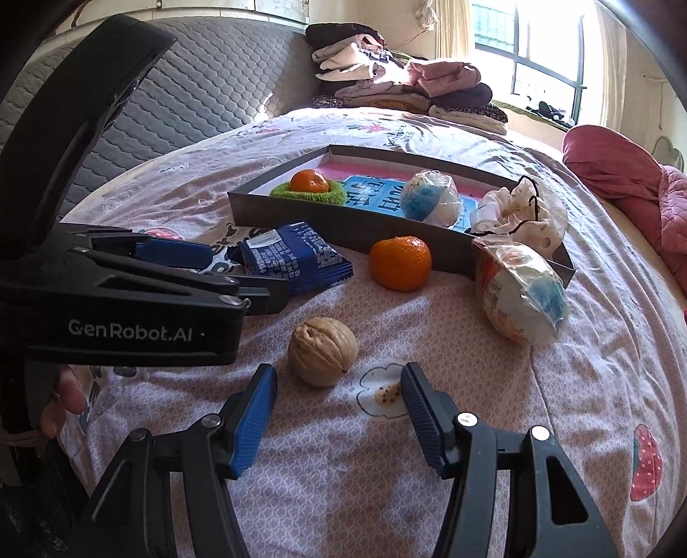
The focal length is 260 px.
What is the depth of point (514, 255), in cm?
12.0
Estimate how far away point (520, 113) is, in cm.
166.0
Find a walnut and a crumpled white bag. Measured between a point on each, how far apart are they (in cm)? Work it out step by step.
Walnut: pixel (322, 350), depth ~ 10.9 cm
Crumpled white bag: pixel (520, 214), depth ~ 18.0 cm
Offset in the image plane ~ 18.8 cm
Depth offset = 18.0 - 10.9 = 7.1 cm
Distance = sqrt(offset in the image plane**2 + depth offset**2) = sqrt(18.8**2 + 7.1**2) = 20.1 cm
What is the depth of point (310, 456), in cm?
9.9
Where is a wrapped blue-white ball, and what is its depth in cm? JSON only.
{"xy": [431, 198], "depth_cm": 17.1}
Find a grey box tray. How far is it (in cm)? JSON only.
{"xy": [343, 223], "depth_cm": 18.9}
